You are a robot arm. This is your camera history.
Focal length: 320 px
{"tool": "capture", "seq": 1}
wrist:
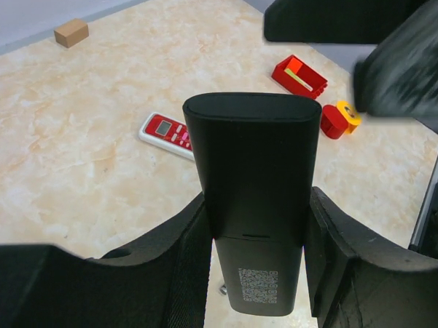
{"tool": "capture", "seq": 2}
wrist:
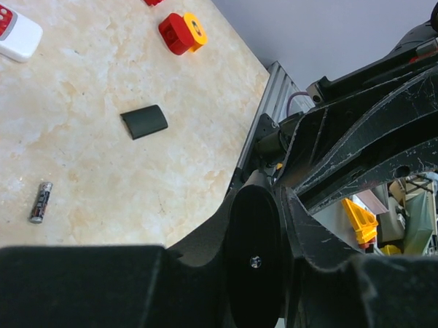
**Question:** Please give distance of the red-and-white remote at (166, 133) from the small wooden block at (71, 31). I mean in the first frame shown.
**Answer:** About 25.4 centimetres, straight-line.

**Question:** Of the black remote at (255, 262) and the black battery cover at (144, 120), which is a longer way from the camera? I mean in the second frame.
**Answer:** That would be the black battery cover.

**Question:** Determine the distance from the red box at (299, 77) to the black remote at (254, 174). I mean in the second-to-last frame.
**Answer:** I'd say 61.0 centimetres.

